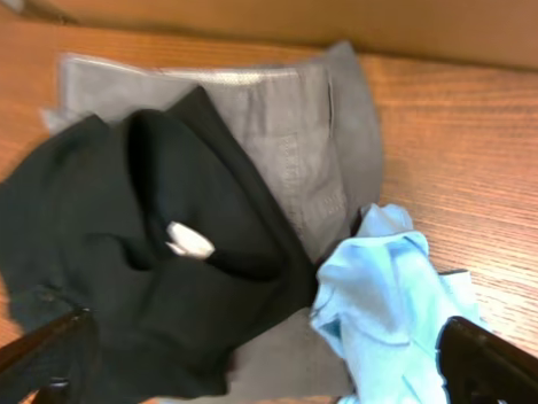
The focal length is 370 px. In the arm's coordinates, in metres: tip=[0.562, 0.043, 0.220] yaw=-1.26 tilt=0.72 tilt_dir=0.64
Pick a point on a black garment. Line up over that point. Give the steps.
Black garment: at (79, 212)
Where the gripper would land: (327, 303)
Gap right in the picture ≈ -0.150 m
Gap up in the picture ≈ 0.052 m
Picture right, in the arm's axes = (cos(yaw), sin(yaw)) = (cos(-1.26), sin(-1.26)) = (0.306, -0.952)
Picture up, in the arm's axes = (-sin(yaw), cos(yaw)) = (0.952, 0.306)
Move = gap right × picture right + gap up × picture up = -0.150 × (0.306, -0.952) + 0.052 × (0.952, 0.306) = (0.004, 0.159) m
New position = tip + move = (0.562, 0.043) + (0.004, 0.159) = (0.566, 0.202) m
Length of the move = √(0.004² + 0.159²) = 0.159 m
Already lined up (within 0.02 m)? 0.159 ≥ 0.02, so no
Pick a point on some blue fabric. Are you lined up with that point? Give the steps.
Blue fabric: at (386, 305)
Where the gripper would land: (327, 303)
Gap right in the picture ≈ 0.033 m
Gap up in the picture ≈ -0.001 m
Picture right, in the arm's axes = (cos(yaw), sin(yaw)) = (cos(-1.26), sin(-1.26)) = (0.306, -0.952)
Picture up, in the arm's axes = (-sin(yaw), cos(yaw)) = (0.952, 0.306)
Move = gap right × picture right + gap up × picture up = 0.033 × (0.306, -0.952) + (-0.001) × (0.952, 0.306) = (0.009, -0.032) m
New position = tip + move = (0.562, 0.043) + (0.009, -0.032) = (0.571, 0.011) m
Length of the move = √(0.009² + (-0.032)²) = 0.033 m
Lined up (within 0.02 m)? 0.033 ≥ 0.02, so no
